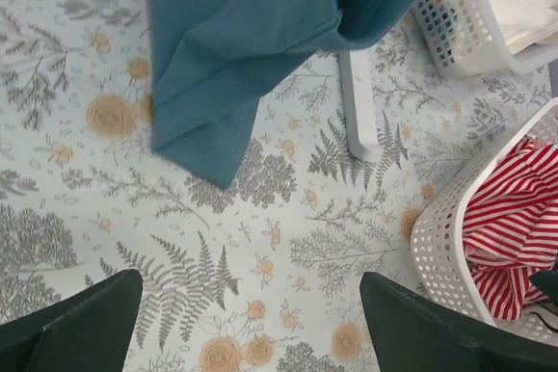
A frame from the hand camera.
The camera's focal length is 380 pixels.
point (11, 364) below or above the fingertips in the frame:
Below.
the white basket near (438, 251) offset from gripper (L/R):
Right: 19.9 centimetres.
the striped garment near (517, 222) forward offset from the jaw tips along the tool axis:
19.9 centimetres.
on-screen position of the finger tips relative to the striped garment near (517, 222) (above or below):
Below.
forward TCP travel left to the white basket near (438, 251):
16.6 centimetres.
